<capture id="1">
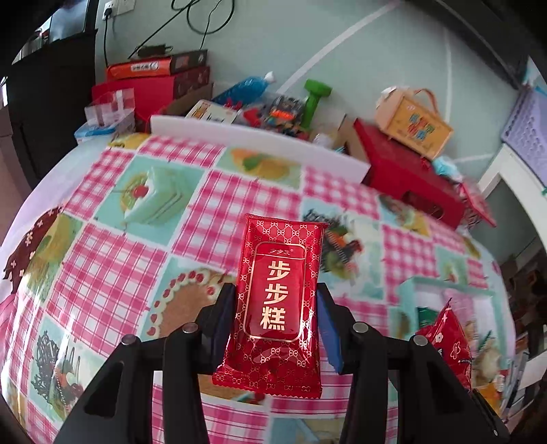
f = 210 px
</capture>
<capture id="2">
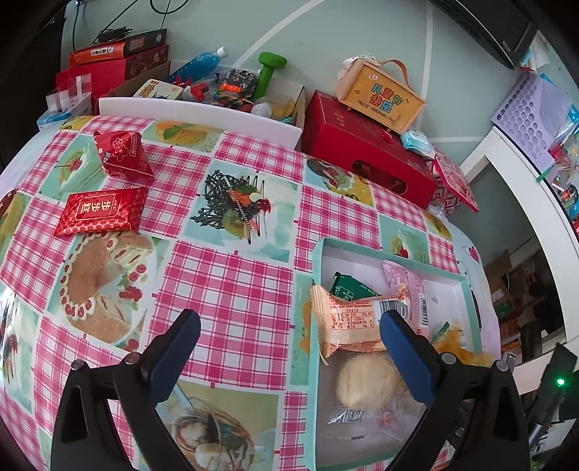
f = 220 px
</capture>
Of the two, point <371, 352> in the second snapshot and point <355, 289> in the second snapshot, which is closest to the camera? point <371, 352> in the second snapshot
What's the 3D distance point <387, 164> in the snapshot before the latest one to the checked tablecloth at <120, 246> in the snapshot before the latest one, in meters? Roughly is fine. 0.47
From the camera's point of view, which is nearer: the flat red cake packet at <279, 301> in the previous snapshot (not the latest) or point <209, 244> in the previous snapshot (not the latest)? flat red cake packet at <279, 301> in the previous snapshot (not the latest)
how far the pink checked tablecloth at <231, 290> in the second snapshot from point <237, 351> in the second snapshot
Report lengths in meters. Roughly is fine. 0.06
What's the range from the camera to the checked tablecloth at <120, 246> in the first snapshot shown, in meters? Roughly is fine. 0.18
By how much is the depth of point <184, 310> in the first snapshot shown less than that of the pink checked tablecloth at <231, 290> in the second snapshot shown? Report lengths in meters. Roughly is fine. 0.04
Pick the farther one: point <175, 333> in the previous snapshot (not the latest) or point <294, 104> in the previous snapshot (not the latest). point <294, 104> in the previous snapshot (not the latest)
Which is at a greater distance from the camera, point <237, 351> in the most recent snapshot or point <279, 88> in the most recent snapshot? point <279, 88> in the most recent snapshot
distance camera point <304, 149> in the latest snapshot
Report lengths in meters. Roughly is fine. 0.43
